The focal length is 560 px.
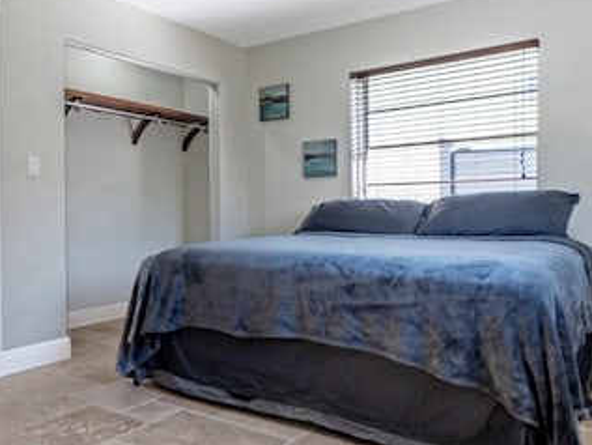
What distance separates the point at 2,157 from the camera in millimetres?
3145

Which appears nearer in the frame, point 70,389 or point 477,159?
point 70,389

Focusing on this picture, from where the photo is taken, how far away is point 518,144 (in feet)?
13.4

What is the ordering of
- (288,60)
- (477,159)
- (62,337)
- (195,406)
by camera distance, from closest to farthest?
1. (195,406)
2. (62,337)
3. (477,159)
4. (288,60)

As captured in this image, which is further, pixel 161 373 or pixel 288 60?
pixel 288 60

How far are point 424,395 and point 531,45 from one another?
9.22 feet

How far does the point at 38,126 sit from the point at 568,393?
3095 millimetres

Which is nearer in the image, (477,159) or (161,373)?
(161,373)

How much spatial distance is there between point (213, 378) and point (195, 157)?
135 inches

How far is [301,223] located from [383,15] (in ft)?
5.80

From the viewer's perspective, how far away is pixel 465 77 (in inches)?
168

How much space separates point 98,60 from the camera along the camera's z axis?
193 inches

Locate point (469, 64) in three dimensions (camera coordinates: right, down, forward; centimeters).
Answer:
(124, -115, 425)

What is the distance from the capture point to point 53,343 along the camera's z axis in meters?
3.42

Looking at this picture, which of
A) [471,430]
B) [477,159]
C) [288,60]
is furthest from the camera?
[288,60]

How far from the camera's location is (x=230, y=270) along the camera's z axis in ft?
8.63

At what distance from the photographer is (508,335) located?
1.91 meters

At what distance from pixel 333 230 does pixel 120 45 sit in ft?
6.66

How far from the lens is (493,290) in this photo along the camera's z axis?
6.52ft

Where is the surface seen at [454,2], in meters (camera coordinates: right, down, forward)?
(1.14, -1.60, 4.25)

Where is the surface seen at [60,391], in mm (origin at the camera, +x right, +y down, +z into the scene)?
(-1241, 888, 2833)

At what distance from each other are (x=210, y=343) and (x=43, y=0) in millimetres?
2395

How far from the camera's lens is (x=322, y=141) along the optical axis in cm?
487
